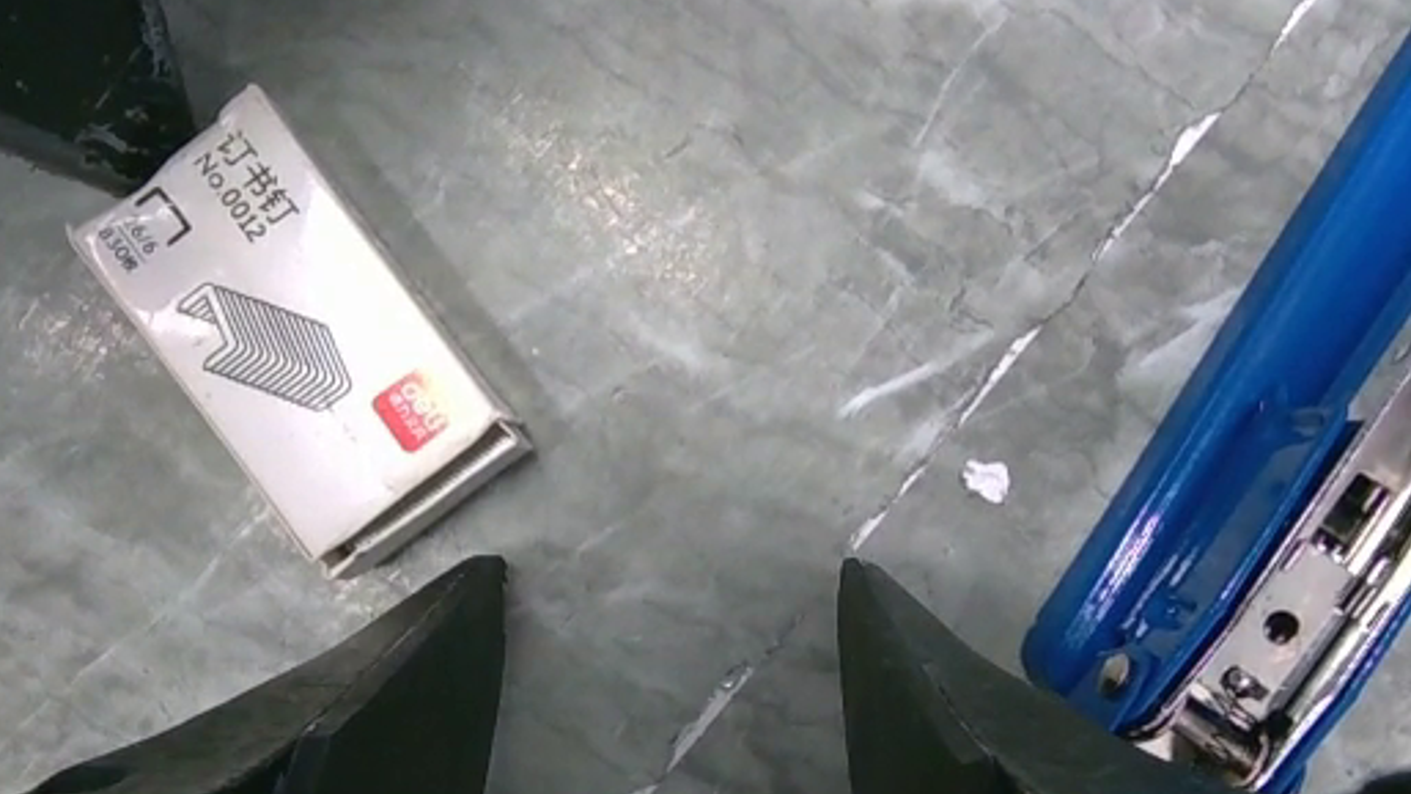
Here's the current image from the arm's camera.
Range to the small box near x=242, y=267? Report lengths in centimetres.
Depth: 13.6 cm.
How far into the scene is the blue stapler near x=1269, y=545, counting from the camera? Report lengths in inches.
Somewhere near 5.3 in.
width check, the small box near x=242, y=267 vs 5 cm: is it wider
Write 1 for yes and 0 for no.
0
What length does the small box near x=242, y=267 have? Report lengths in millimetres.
My estimate is 56 mm.
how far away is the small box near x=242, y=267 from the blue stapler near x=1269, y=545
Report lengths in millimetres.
Around 133 mm, point to point.
